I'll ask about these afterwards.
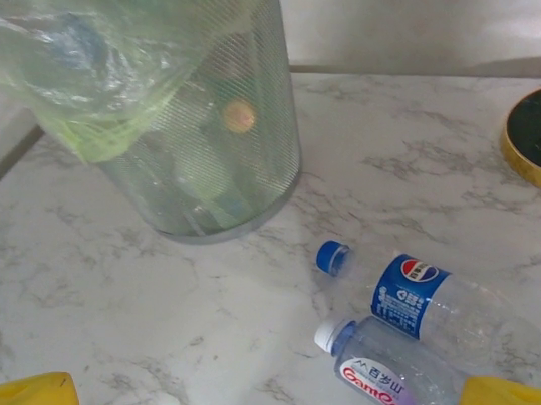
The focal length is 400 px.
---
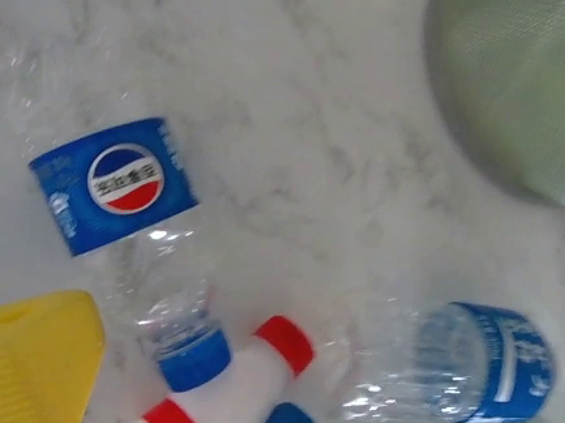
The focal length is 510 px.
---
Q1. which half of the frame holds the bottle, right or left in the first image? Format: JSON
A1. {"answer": "right"}

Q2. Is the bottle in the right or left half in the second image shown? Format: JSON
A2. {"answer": "right"}

